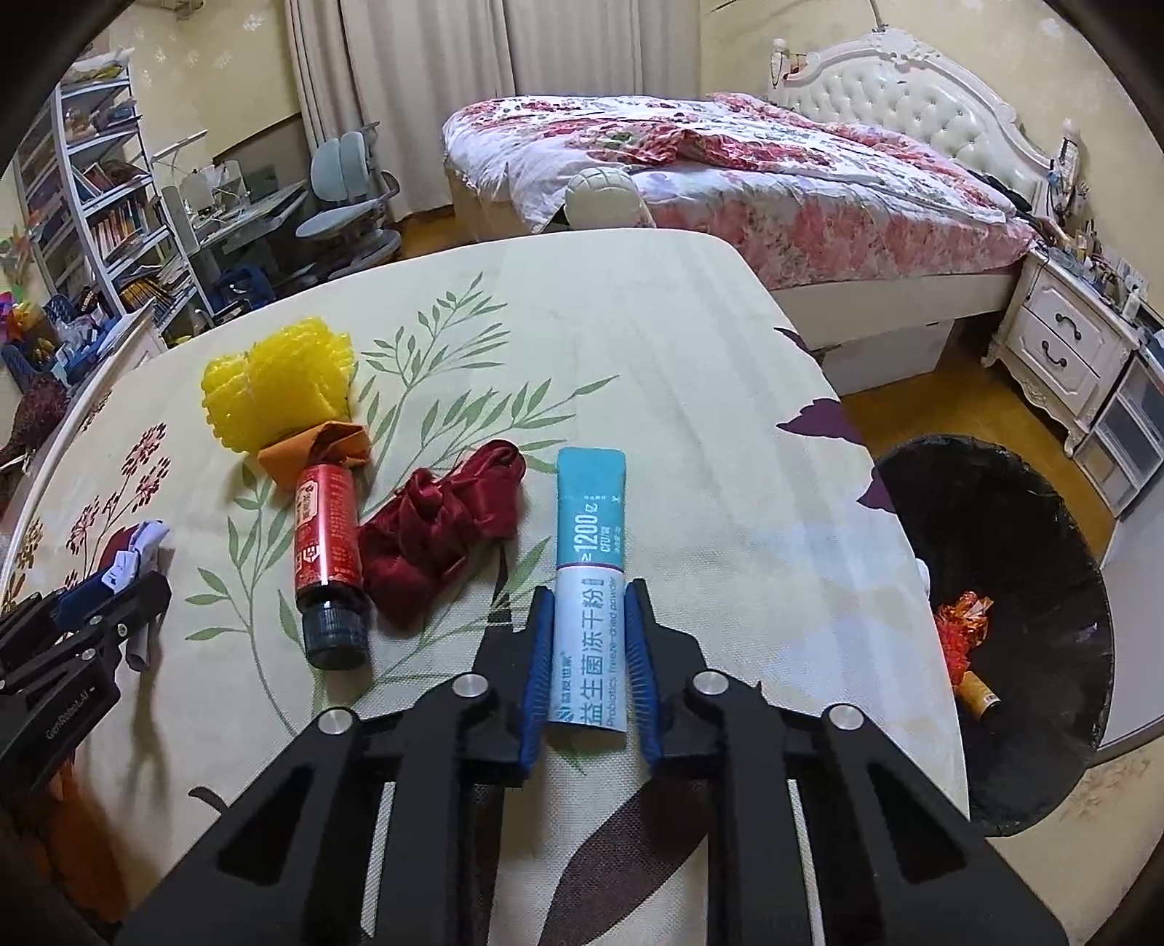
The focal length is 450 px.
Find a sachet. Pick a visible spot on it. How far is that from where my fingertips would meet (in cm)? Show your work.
Where the fingertips would meet: pixel (591, 613), depth ≈ 12.9 cm
Sachet: pixel (591, 582), depth ≈ 12.1 cm
Forward = object depth - fingertip depth = 12.1 - 12.9 = -0.8 cm
Right of the fingertips ≈ 0.0 cm
Down from the fingertips ≈ -1.1 cm
Distance = √(forward² + right² + down²) = √((-0.8)² + 0.0² + (-1.1)²) = 1.4 cm
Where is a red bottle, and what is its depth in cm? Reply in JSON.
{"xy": [327, 552], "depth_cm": 11.7}
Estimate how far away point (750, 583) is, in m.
0.128
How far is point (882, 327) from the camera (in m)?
0.846
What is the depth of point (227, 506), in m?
0.159
